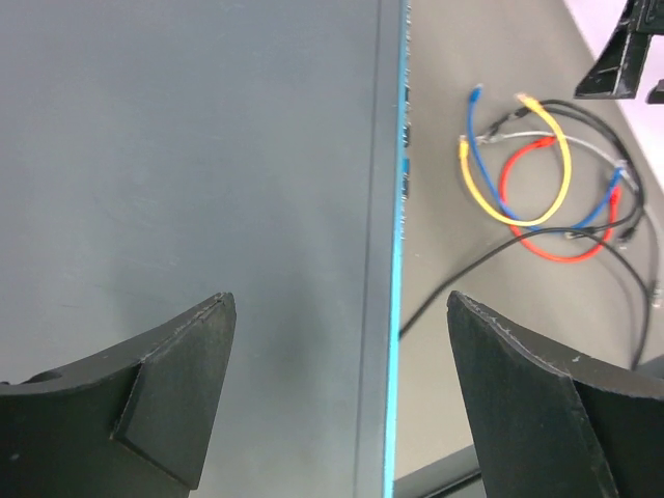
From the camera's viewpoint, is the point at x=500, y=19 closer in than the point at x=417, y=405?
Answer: No
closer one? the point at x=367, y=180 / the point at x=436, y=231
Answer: point at x=367, y=180
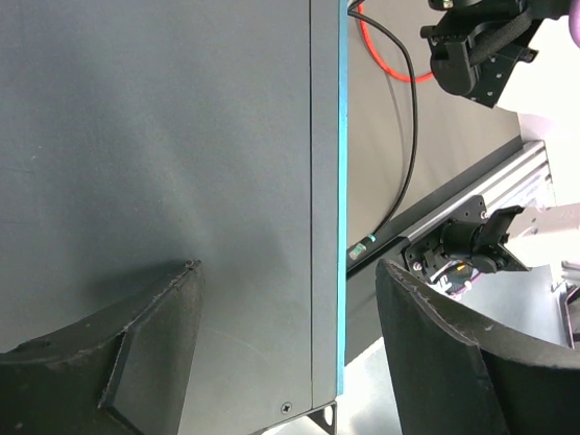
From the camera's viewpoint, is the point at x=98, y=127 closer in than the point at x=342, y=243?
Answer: Yes
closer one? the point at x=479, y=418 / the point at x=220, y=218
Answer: point at x=479, y=418
